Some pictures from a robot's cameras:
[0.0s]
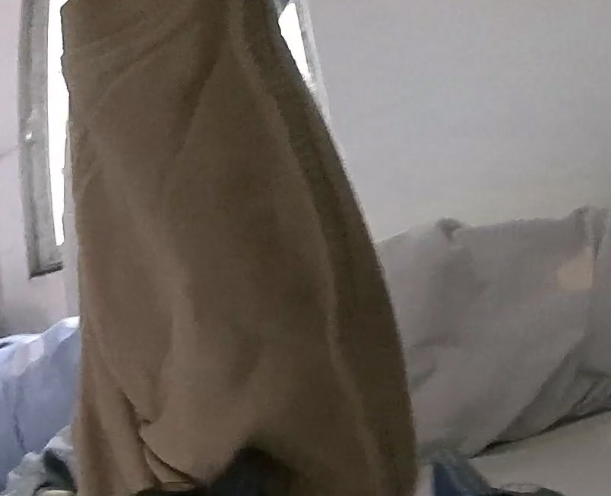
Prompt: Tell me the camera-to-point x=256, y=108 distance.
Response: 0.125 meters

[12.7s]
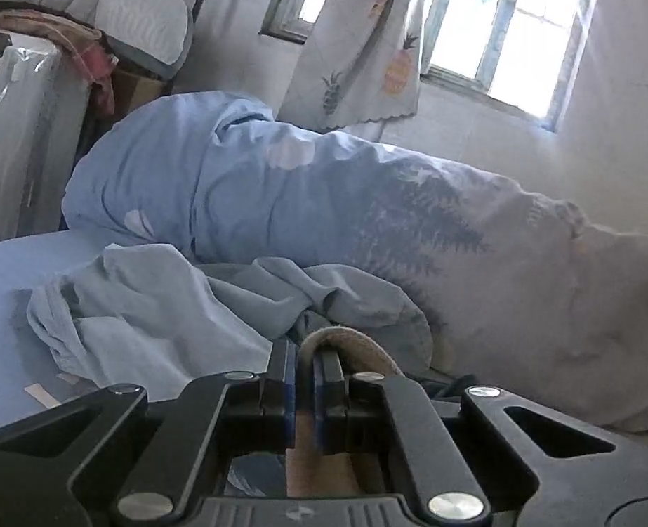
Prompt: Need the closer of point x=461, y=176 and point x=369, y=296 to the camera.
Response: Point x=369, y=296

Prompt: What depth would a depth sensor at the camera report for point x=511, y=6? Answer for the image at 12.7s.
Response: 1.347 meters

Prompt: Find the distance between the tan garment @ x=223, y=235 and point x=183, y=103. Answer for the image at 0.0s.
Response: 0.032 meters

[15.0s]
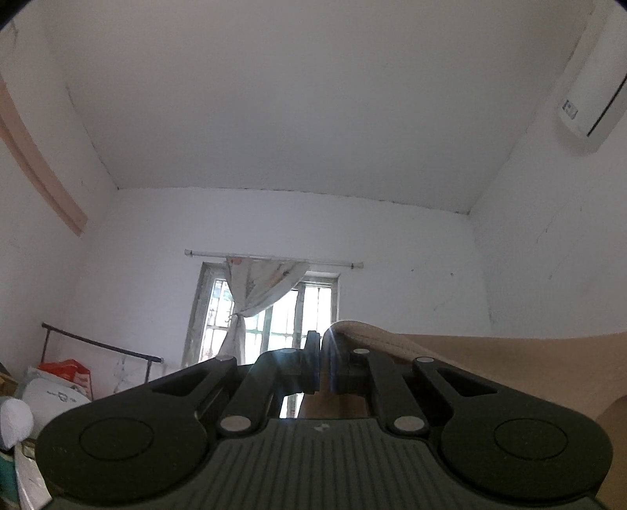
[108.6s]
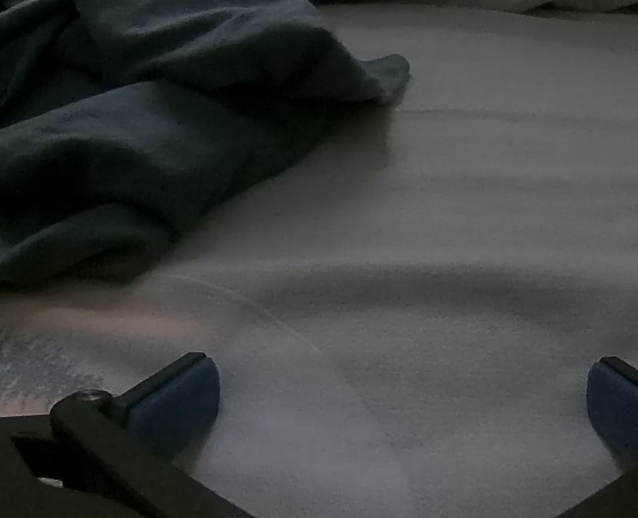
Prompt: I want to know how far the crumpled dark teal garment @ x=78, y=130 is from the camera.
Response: 0.210 meters

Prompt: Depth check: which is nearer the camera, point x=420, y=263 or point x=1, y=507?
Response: Point x=1, y=507

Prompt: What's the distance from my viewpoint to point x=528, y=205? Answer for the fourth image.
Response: 0.217 meters

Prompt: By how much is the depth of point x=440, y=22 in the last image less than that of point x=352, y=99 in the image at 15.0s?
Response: 1.068 meters

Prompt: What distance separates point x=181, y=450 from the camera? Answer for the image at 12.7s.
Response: 0.073 meters

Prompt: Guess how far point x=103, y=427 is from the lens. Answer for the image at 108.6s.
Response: 0.090 meters

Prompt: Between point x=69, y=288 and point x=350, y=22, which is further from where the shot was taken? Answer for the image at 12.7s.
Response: Point x=350, y=22

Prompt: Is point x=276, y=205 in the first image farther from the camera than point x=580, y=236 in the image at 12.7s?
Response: Nope

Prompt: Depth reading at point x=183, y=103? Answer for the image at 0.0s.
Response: 0.127 meters

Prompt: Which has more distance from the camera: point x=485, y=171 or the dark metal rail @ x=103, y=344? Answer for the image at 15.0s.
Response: Point x=485, y=171

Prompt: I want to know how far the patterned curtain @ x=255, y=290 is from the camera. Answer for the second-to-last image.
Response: 1.743 meters

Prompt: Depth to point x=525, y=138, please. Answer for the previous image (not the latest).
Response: 1.501 meters

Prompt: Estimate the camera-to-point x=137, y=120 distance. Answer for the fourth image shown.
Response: 0.223 meters

